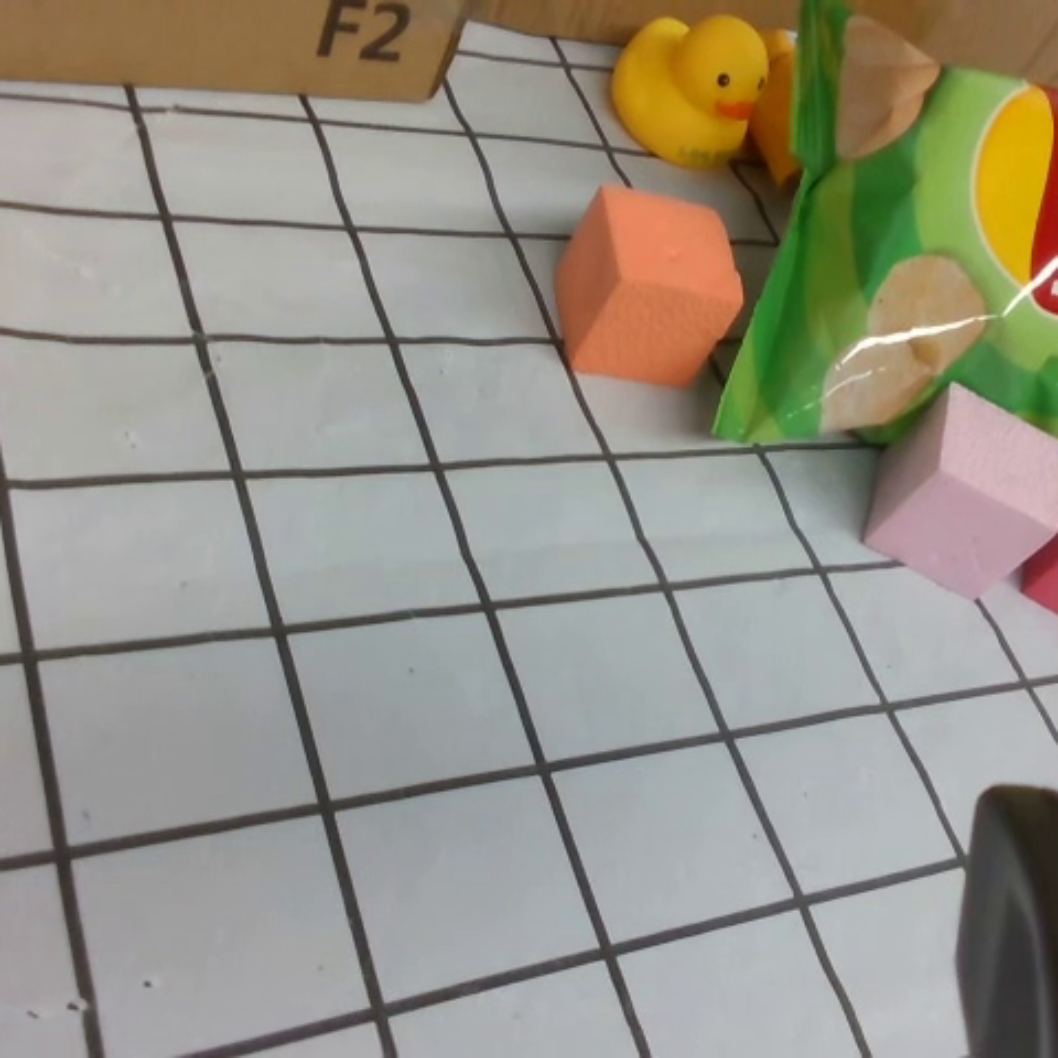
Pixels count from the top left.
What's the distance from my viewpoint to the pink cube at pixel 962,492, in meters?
Roughly 0.34 m.
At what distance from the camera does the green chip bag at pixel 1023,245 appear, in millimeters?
Roughly 345 mm.
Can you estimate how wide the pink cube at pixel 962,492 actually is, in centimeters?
Roughly 5 cm.
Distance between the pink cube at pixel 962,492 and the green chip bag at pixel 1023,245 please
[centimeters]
Roughly 7 cm.
